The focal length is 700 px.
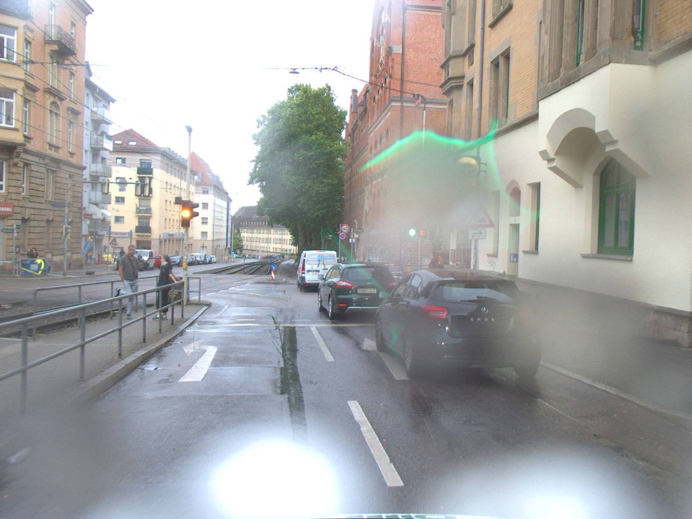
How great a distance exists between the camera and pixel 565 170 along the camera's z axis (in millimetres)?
15057

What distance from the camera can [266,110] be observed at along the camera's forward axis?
247 feet

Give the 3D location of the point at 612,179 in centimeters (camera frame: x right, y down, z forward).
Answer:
(563, -161, 1459)

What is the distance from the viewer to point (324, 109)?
76.8 meters

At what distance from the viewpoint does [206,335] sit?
47.5 feet

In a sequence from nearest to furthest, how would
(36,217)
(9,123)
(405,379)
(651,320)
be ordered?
1. (405,379)
2. (651,320)
3. (9,123)
4. (36,217)

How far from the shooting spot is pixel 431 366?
8666mm

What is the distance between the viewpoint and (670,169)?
38.2 ft

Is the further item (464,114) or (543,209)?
(464,114)

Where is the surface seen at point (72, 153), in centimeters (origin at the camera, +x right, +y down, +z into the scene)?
(-2074, -765, 5355)

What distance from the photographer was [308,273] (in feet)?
105

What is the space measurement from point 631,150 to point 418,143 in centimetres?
3739

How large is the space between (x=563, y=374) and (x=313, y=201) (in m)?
63.1

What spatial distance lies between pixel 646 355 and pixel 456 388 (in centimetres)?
357

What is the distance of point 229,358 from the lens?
36.8 ft

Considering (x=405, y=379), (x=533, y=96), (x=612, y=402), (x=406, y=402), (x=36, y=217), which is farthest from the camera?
(x=36, y=217)

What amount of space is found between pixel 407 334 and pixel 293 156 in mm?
65821

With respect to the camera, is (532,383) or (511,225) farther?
(511,225)

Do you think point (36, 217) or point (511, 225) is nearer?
point (511, 225)

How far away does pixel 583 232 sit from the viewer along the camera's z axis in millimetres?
15177

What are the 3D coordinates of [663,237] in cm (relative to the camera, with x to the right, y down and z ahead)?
(547, -36, 1189)

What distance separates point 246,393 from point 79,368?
2915mm

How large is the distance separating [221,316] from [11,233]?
26745 millimetres
